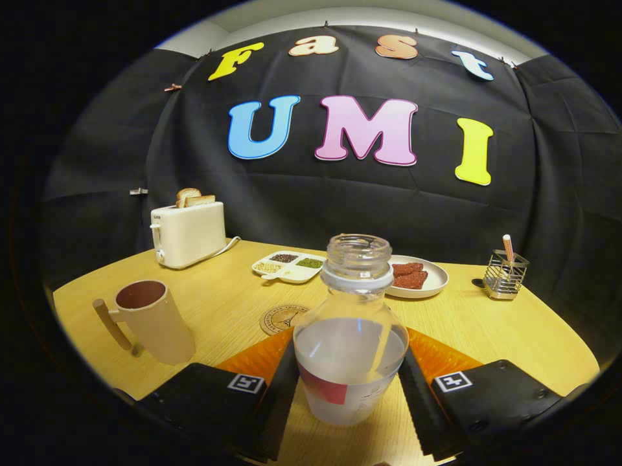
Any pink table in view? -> no
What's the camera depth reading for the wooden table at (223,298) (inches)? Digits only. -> 13.6
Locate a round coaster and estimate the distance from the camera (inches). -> (280,318), 11.0 inches
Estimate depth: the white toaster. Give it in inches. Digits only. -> 18.5
